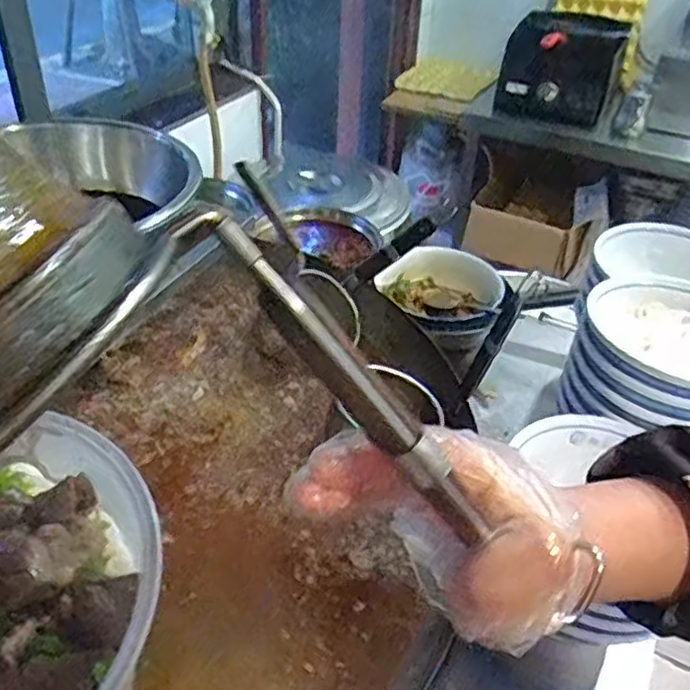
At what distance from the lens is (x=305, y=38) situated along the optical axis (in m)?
1.955

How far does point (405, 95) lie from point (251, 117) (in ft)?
1.863

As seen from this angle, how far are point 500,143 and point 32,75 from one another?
1.170 metres

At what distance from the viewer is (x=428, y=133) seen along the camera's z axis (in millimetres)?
1985

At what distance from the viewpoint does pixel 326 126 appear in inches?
83.18

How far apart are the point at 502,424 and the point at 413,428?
0.777 meters

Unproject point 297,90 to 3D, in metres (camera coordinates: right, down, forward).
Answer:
(-0.139, -0.742, 2.064)

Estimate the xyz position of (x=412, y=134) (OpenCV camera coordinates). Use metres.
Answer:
(0.193, -0.602, 2.022)

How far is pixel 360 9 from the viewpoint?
182.4 centimetres

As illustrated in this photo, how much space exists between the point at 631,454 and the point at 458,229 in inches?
65.63

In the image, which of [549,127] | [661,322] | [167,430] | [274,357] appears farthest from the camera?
[549,127]

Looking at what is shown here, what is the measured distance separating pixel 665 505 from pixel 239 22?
130.2cm

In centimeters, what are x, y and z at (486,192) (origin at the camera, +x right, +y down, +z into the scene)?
(42.1, -45.4, 210.7)

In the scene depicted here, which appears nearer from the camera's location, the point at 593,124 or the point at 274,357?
the point at 274,357

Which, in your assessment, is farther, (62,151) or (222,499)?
(62,151)

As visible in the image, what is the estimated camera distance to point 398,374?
0.861 metres

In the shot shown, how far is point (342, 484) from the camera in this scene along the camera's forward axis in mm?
249

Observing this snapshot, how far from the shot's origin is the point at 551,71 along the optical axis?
1455mm

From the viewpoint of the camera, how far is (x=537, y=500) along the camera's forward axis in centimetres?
27.6

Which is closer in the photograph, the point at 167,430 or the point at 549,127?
the point at 167,430

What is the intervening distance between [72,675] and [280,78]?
2.041m

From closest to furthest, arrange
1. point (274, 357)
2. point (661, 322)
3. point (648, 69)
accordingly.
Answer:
1. point (661, 322)
2. point (274, 357)
3. point (648, 69)

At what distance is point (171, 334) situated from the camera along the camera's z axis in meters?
0.982
